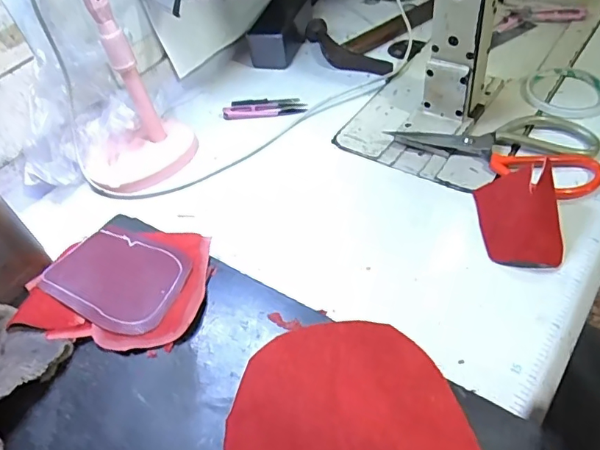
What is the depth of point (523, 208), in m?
0.400
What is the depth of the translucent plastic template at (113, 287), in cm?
41.3
